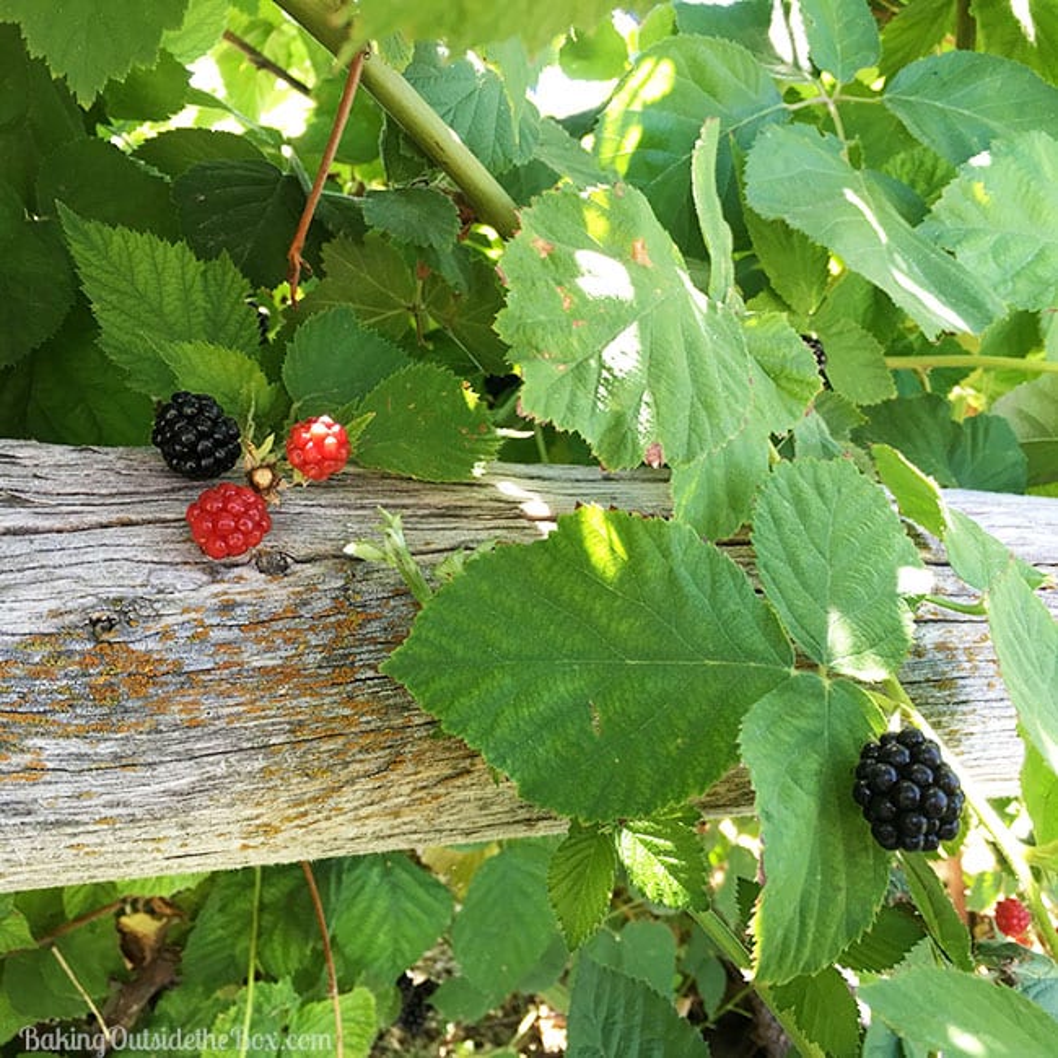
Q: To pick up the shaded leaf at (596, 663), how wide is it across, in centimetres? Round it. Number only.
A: 5
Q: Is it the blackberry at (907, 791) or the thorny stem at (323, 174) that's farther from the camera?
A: thorny stem
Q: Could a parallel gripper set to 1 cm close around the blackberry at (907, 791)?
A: No
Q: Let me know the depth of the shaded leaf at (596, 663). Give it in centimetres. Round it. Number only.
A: 28
